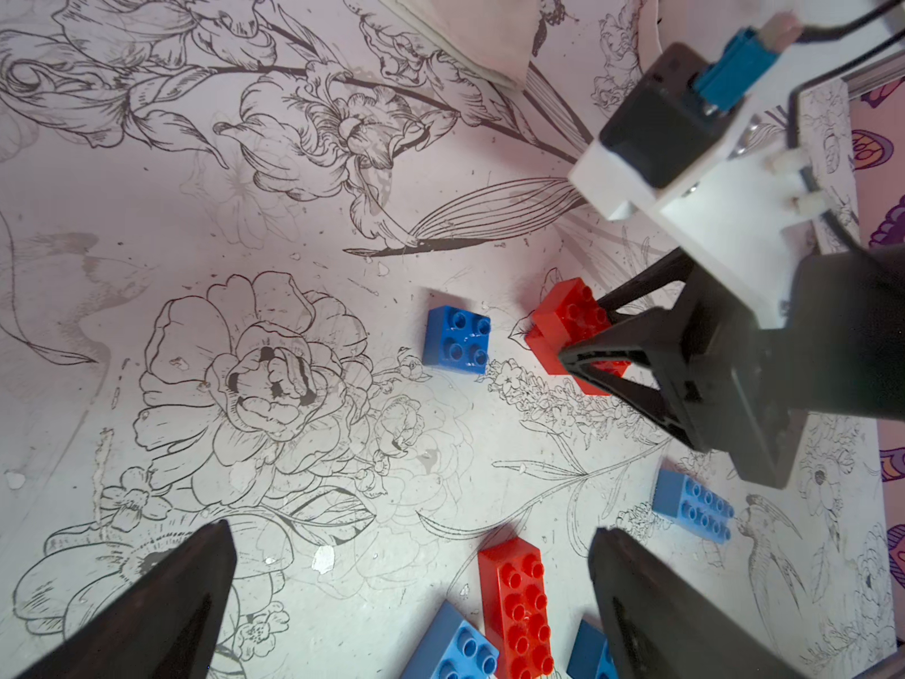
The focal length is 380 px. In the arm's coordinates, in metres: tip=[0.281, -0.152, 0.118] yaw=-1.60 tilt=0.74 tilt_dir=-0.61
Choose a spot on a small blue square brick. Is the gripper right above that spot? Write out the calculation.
Small blue square brick: pixel (452, 654)
Going straight down, the gripper lands at: (319, 469)
Gap right in the picture ~ 0.066 m
Gap up in the picture ~ -0.088 m
Picture right, in the arm's axes = (cos(yaw), sin(yaw)) = (cos(-1.60), sin(-1.60)) = (-0.029, -1.000)
Picture up, in the arm's axes = (-sin(yaw), cos(yaw)) = (1.000, -0.029)
Move = gap right * picture right + gap up * picture up = 0.066 * (-0.029, -1.000) + (-0.088) * (1.000, -0.029) = (-0.090, -0.063) m
New position = tip + move = (0.281, -0.152) + (-0.090, -0.063) = (0.191, -0.215) m
Length of the move = sqrt((-0.090)**2 + (-0.063)**2) = 0.110 m
Lined up (within 0.02 m)? 0.110 >= 0.02, so no
